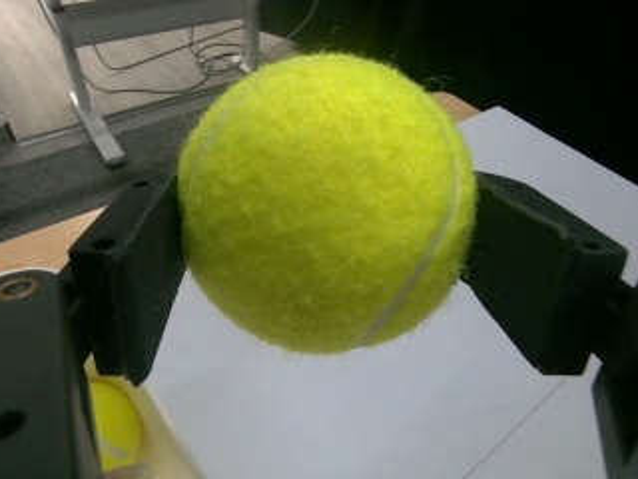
Operator: Which is the far one, pixel (200,452) or pixel (44,28)? Answer in JSON.
Robot: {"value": "pixel (44,28)"}
Operator: Is pixel (222,64) further away from the camera than pixel (304,392)? Answer in JSON.
Robot: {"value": true}
Operator: In three-dimensional space, how far apart are pixel (222,64) and pixel (274,430)? Answer in metres. Roughly is fine. Answer in JSON.
Robot: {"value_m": 2.1}
Operator: Ranking pixel (274,430) and pixel (276,60) by distance from the camera, which comes out farther? Answer in JSON.
Robot: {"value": "pixel (276,60)"}
Operator: In this picture, how far from the camera is pixel (537,46)? Answer in metres. Roughly is fine. Answer in JSON.
Robot: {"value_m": 1.3}
Operator: Compute the norm of the vector from pixel (276,60) to pixel (44,28). Answer in metres. Roughly is fine. Answer in JSON.
Robot: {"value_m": 1.3}
